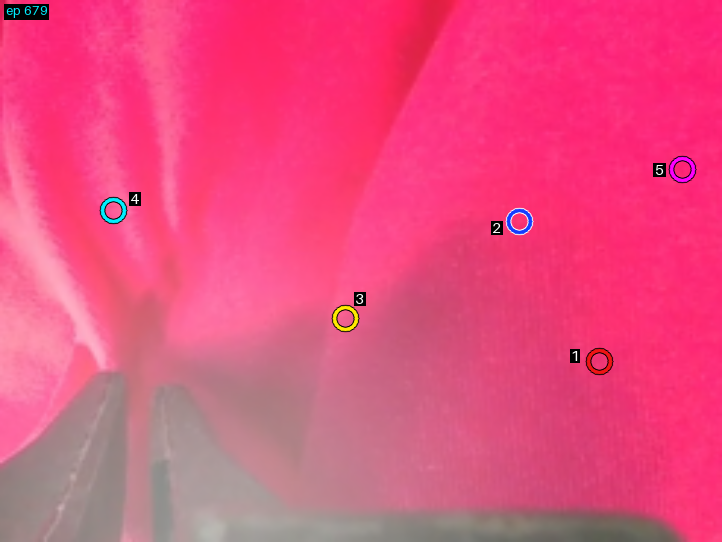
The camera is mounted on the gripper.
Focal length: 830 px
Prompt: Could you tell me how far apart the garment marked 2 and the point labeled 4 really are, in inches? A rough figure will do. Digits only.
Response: 3

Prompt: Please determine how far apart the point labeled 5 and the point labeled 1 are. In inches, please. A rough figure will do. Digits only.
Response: 1

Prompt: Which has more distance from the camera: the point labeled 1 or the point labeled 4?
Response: point labeled 4

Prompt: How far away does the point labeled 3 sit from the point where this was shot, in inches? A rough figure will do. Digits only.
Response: 4

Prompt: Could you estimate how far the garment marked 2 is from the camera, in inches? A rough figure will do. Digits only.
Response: 4

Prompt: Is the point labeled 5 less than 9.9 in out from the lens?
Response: yes

